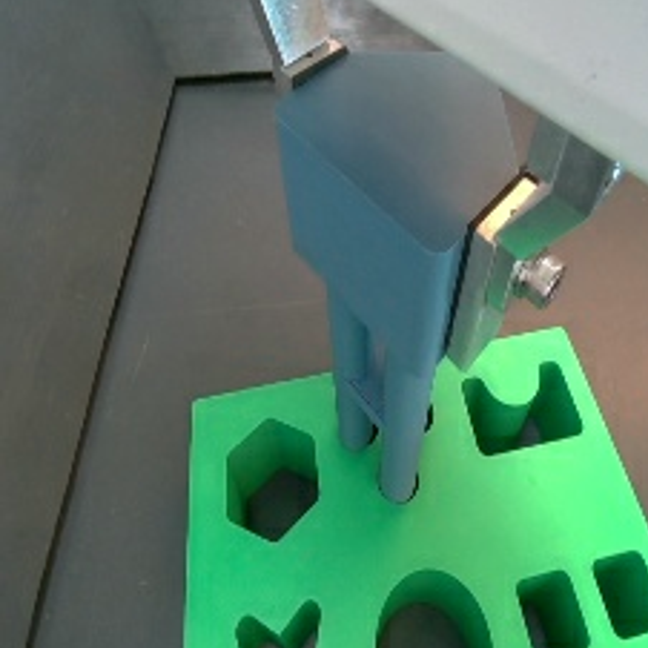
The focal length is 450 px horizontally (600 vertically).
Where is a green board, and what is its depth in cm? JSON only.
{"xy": [526, 526], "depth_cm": 22.6}
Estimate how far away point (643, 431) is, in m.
0.304
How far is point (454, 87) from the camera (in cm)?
14.2
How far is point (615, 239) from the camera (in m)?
0.387
